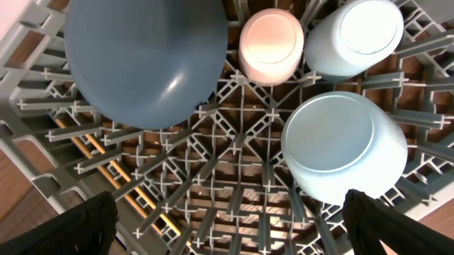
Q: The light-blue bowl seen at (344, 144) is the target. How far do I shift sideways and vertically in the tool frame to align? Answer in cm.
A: right: 10.5 cm, down: 2.8 cm
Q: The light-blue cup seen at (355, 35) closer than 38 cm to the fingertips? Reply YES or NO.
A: YES
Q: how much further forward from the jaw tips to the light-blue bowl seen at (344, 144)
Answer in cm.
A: 10.7 cm
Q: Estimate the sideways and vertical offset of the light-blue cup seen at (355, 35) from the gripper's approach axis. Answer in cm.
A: right: 10.9 cm, up: 6.1 cm
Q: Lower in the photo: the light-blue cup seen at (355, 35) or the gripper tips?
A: the gripper tips
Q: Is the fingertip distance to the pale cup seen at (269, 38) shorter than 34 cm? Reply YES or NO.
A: YES
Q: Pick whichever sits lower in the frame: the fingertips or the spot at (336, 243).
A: the spot at (336, 243)
